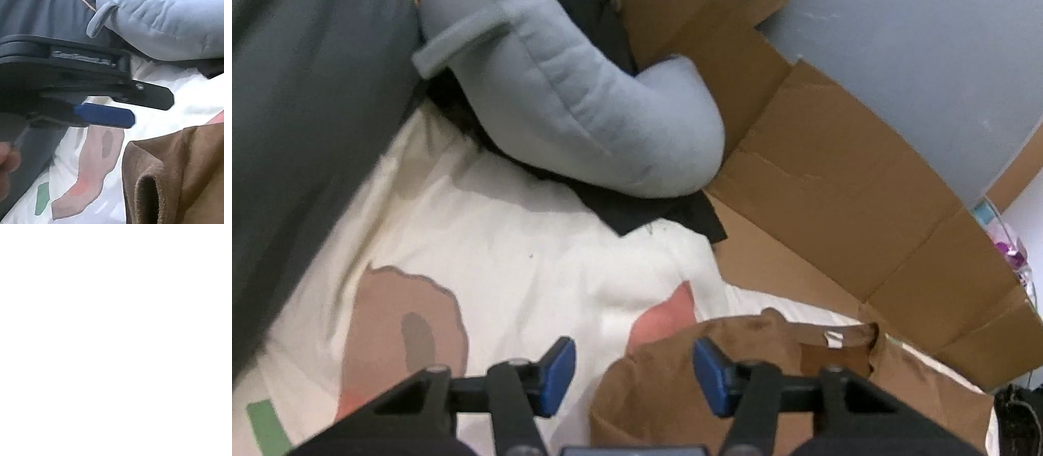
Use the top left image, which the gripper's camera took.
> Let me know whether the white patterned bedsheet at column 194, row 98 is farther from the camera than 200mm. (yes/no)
Yes
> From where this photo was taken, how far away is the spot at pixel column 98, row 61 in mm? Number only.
176
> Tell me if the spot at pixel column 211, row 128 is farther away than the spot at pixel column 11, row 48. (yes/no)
Yes
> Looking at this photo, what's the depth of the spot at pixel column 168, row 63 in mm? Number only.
407
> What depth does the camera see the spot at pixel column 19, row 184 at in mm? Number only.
417
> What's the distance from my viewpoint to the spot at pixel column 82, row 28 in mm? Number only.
408
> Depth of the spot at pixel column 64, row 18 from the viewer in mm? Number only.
407
